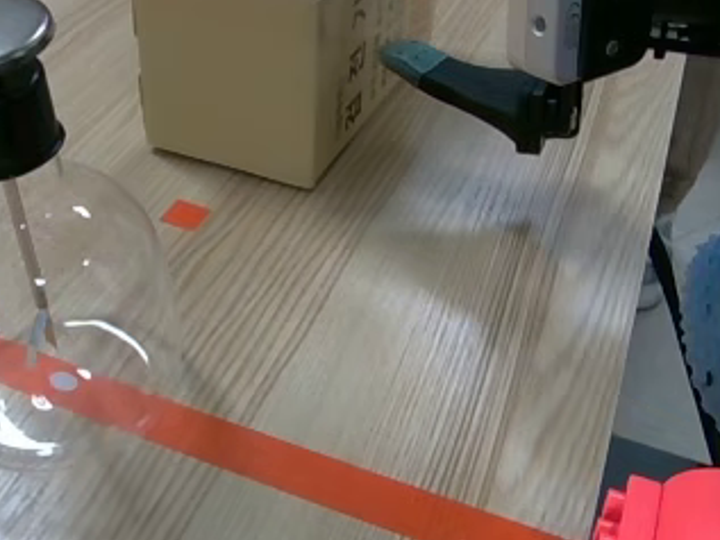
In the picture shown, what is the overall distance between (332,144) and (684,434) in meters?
0.949

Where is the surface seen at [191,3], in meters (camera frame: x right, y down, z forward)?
(-0.077, -0.123, 0.400)

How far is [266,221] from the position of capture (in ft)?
1.390

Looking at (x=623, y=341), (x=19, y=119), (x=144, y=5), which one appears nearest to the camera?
(x=19, y=119)

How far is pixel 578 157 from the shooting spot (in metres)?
0.475

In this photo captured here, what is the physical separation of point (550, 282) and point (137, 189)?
20.2cm

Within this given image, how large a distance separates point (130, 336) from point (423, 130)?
242mm

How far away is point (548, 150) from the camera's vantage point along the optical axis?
1.573ft

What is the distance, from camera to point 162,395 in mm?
326

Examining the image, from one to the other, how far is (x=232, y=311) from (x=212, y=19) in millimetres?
136

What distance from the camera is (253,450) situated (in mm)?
323

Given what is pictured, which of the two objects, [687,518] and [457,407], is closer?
[687,518]

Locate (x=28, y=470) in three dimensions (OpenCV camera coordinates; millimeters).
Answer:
(-114, 69, 299)

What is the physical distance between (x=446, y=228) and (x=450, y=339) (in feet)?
0.239

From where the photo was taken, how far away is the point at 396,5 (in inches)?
18.56

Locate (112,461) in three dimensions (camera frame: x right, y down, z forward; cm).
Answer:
(-8.9, 6.9, 31.5)

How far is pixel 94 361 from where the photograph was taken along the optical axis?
291 mm

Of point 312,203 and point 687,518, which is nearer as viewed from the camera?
point 687,518

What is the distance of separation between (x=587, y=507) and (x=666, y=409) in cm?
101.8

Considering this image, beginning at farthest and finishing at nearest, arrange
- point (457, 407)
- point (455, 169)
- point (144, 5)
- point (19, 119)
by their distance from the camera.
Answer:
point (455, 169)
point (144, 5)
point (457, 407)
point (19, 119)

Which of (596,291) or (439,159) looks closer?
(596,291)

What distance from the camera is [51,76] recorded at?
519 millimetres

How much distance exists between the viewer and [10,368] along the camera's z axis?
0.277 metres
